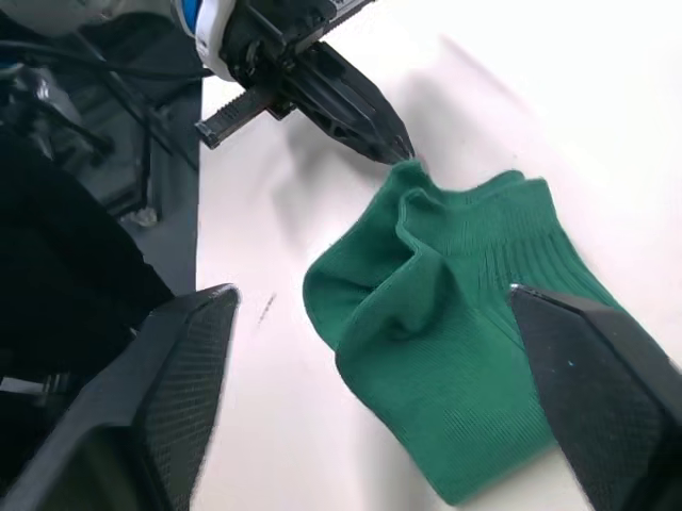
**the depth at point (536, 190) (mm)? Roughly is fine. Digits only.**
186

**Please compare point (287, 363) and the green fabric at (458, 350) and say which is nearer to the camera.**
green fabric at (458, 350)

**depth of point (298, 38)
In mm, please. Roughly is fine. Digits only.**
195

